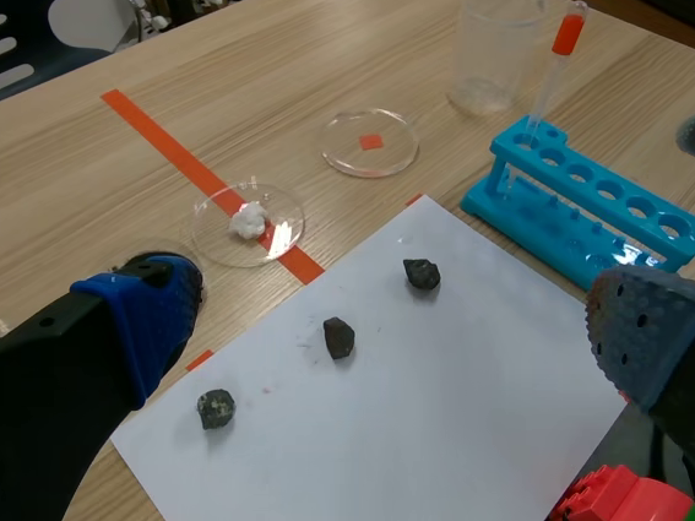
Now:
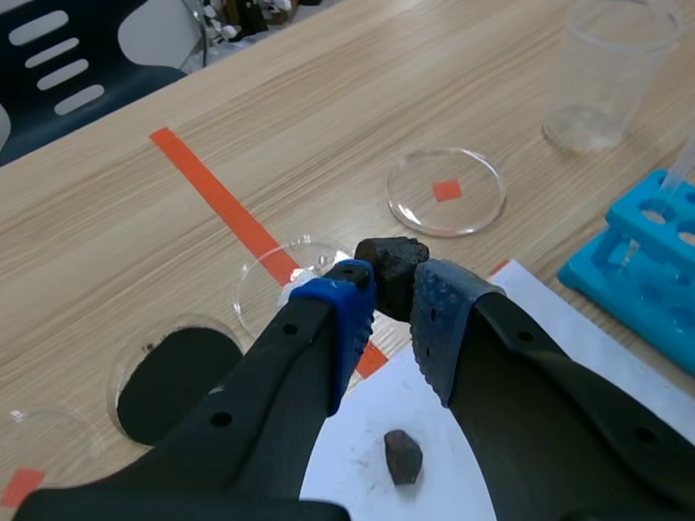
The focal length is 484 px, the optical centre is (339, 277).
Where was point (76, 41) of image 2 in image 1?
[4, 18]
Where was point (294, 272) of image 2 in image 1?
[242, 206]
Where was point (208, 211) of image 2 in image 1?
[162, 159]
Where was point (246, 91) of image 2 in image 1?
[191, 60]
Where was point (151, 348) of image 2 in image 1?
[116, 269]
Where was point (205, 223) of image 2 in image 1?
[160, 169]
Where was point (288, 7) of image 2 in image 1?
[219, 1]
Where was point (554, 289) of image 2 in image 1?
[457, 215]
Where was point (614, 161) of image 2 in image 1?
[505, 120]
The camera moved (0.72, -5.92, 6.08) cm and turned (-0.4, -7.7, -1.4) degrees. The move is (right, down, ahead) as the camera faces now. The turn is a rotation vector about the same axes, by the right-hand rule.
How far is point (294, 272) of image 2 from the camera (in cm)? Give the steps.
Match in image 1: (242, 206)
Lens distortion: small
With the camera's turn undone = (242, 206) rotated by (0.4, 7.7, 1.4) degrees = (310, 202)
Parallax in y = 202 - 272 = -70 px
Pixels from centre = 202 - 277 = -75 px
Depth = (focal length * move down - pixels from centre * move ahead) / parallax = (484 * (-5.92) - (-75) * 6.08) / (-70) = (-2865.28 - (-456)) / (-70) = -2409.28 / (-70) = 34.4 cm
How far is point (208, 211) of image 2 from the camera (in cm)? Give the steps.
Match in image 1: (162, 159)
Lens distortion: small
With the camera's turn undone = (162, 159) rotated by (0.4, 7.7, 1.4) degrees = (235, 157)
Parallax in y = 157 - 211 = -54 px
Pixels from centre = 157 - 277 = -120 px
Depth = (focal length * move down - pixels from centre * move ahead) / parallax = (484 * (-5.92) - (-120) * 6.08) / (-54) = (-2865.28 - (-729.6)) / (-54) = -2135.68 / (-54) = 39.5 cm
